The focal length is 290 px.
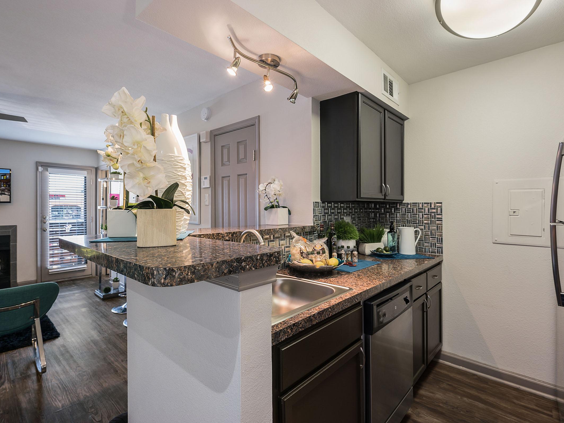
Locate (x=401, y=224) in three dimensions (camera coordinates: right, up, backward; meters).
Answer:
(1.15, -0.12, -2.80)

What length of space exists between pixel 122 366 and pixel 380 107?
3.07 metres

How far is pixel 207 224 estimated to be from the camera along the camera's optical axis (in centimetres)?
318

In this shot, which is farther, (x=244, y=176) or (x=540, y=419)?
(x=244, y=176)

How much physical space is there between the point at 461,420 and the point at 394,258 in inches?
41.8

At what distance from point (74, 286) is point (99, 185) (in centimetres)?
196

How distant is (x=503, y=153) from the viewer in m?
2.25

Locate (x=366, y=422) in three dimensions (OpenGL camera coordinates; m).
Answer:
(0.41, -1.02, -1.40)

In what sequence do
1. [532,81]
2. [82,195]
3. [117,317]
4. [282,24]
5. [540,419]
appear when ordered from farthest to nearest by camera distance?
[82,195]
[117,317]
[532,81]
[540,419]
[282,24]

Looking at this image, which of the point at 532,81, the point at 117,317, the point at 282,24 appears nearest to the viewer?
the point at 282,24

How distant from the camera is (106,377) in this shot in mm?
2288

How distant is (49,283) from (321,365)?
2.56m

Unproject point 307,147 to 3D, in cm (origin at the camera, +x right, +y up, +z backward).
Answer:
(20, 51, -228)

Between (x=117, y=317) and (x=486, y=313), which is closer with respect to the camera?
(x=486, y=313)

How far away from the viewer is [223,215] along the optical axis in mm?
3020

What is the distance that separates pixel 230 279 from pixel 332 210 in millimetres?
1866

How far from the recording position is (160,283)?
52 centimetres

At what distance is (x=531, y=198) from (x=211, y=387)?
2.48m

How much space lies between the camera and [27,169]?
4.90 m

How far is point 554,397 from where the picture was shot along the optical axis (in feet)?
6.65

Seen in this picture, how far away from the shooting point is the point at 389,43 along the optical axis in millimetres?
2011

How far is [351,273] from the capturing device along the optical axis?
1.75 m

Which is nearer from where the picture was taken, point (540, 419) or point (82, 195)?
point (540, 419)
